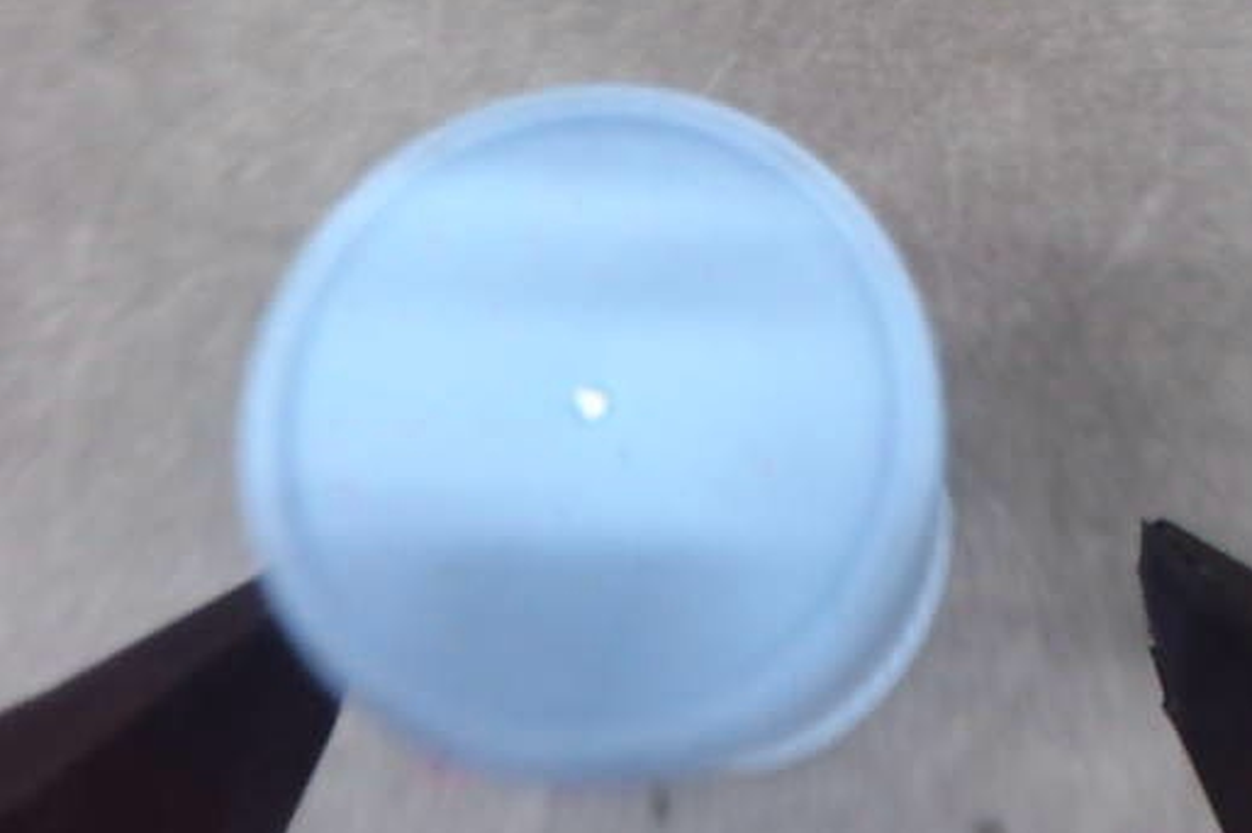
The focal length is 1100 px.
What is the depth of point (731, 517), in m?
0.09
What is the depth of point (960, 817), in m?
0.18
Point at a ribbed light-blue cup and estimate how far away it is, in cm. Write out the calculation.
Pixel: (595, 410)
Endpoints: (570, 89), (610, 777)
Apparent span = sqrt((610 - 570)^2 + (777 - 89)^2) = 689 px
True span ≈ 6.0 cm
Depth = focal length * true span / apparent span = 1100 * 6.0 / 689 = 9.6 cm
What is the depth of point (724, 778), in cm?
18.7
